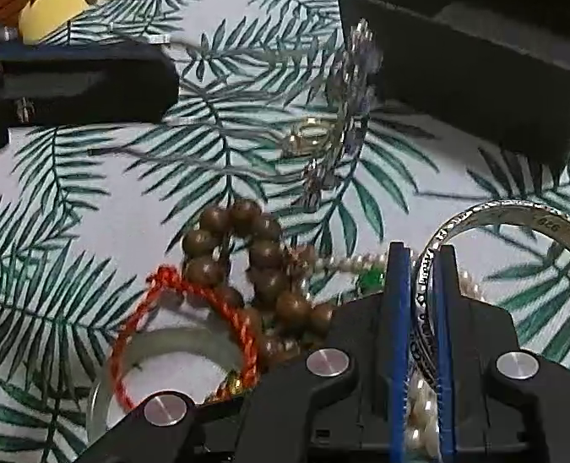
Between the spot at pixel (x=489, y=356) and the spot at pixel (x=105, y=76), the one lying at greater depth is the spot at pixel (x=105, y=76).
Between the spot at pixel (x=198, y=149) and the spot at pixel (x=480, y=196), the one lying at greater depth is the spot at pixel (x=198, y=149).
Between the spot at pixel (x=224, y=82) and the spot at pixel (x=146, y=253), the one lying at greater depth is the spot at pixel (x=224, y=82).
The spot at pixel (x=386, y=169) appears at a camera distance of 23.2 centimeters.
In the real scene, the spot at pixel (x=224, y=82) and the spot at pixel (x=146, y=253) are separated by 12.2 centimeters, point to point.
